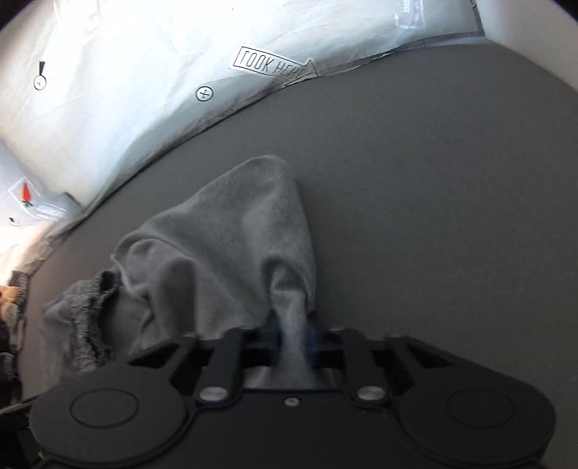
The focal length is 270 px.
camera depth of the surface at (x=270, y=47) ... 31.7 cm.
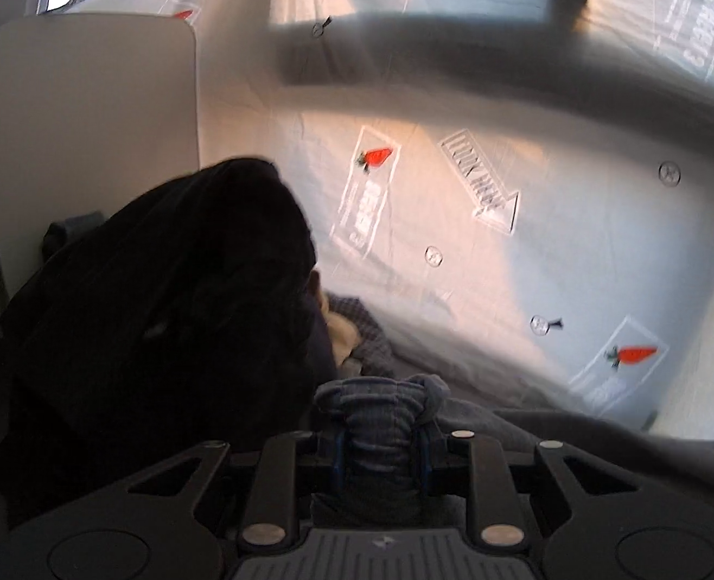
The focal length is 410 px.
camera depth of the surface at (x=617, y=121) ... 37.3 cm.
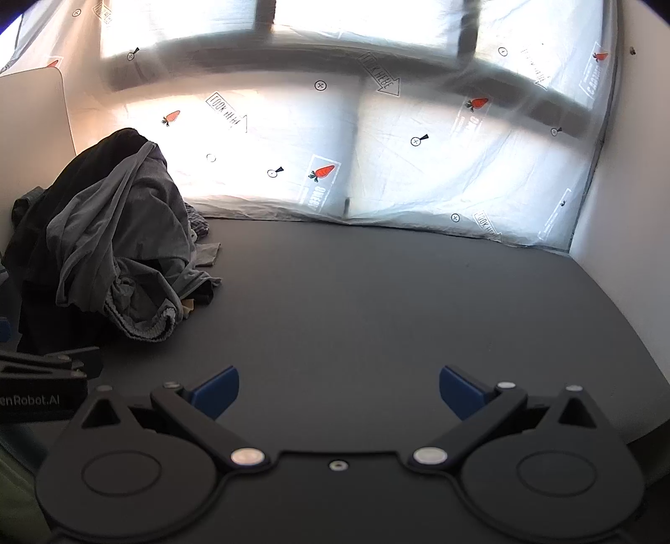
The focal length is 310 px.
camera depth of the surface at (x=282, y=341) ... 49.8 cm.
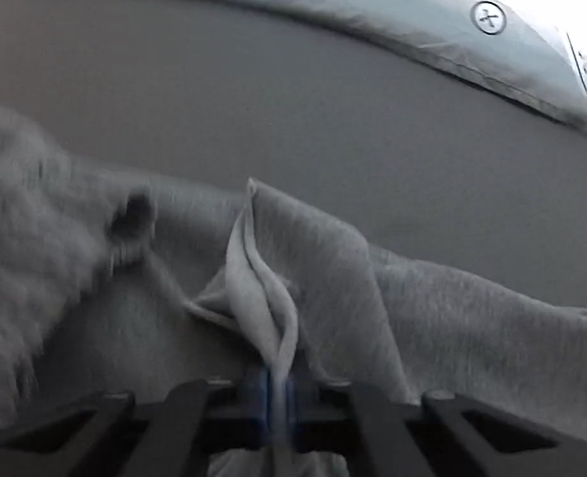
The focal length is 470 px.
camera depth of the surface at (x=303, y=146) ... 27.4 cm.
